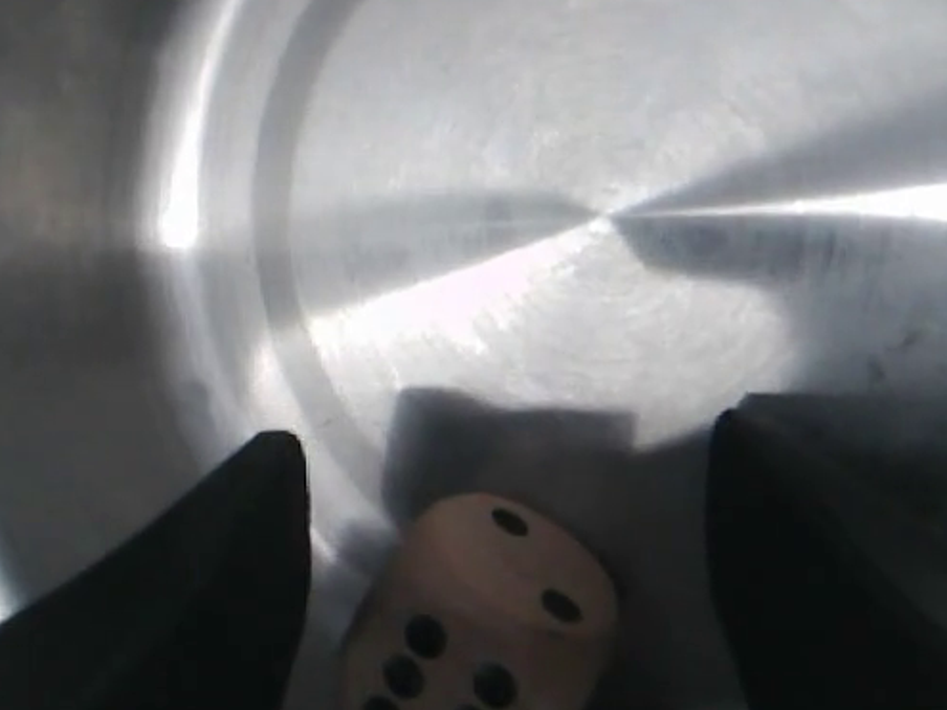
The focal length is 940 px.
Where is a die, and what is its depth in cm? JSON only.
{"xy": [479, 643], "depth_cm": 10.7}
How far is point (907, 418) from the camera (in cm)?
12.2
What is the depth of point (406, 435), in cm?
14.4
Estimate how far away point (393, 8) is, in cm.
14.2
